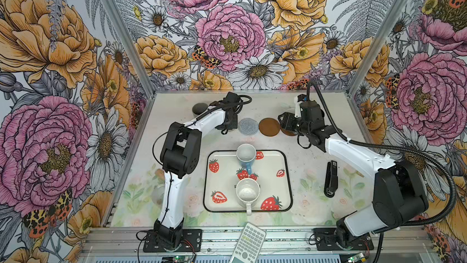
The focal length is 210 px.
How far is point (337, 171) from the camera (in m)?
0.882
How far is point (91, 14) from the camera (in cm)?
79.7
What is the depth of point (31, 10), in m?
0.565
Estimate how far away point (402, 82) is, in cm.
89.1
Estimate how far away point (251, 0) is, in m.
0.904
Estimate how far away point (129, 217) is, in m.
0.817
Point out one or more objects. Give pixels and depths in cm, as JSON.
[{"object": "blue white mug", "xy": [246, 153], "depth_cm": 92.8}, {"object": "black handle tool", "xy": [331, 184], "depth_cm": 83.5}]
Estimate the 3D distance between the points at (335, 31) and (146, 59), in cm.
97.0
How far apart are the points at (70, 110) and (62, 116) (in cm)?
4.0
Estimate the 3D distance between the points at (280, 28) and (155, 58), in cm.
66.1
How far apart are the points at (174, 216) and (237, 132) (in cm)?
50.8
